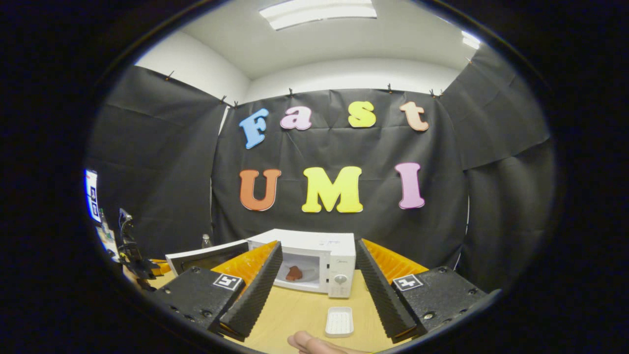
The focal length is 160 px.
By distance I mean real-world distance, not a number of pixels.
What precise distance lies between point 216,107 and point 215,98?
0.14 m

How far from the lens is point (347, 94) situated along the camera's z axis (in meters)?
1.07

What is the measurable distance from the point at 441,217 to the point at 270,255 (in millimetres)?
1036

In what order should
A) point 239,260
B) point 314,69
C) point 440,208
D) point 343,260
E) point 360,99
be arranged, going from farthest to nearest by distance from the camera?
point 314,69 > point 360,99 > point 440,208 > point 343,260 > point 239,260

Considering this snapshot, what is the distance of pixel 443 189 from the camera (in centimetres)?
75.2

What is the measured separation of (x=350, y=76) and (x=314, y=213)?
1.56 meters

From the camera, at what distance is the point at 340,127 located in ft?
3.40

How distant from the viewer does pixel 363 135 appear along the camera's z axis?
0.98m

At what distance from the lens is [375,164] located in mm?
934

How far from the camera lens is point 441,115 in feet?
2.61

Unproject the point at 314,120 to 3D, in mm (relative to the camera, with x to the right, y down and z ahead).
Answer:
(-12, -503, 1082)

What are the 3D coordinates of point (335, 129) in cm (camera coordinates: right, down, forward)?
(13.5, -40.1, 103.6)

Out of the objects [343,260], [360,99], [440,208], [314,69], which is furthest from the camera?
[314,69]

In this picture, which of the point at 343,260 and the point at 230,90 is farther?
the point at 230,90

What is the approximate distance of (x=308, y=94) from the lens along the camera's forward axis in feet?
3.69

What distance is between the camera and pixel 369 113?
3.271 feet

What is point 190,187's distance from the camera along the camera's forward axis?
896 mm

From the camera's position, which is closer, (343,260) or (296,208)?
(343,260)

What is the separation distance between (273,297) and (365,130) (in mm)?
1166

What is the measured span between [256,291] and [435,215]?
3.422 feet

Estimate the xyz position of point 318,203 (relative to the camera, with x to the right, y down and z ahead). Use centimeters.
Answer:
(1.4, 16.3, 96.2)

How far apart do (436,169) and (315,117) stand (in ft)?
3.10
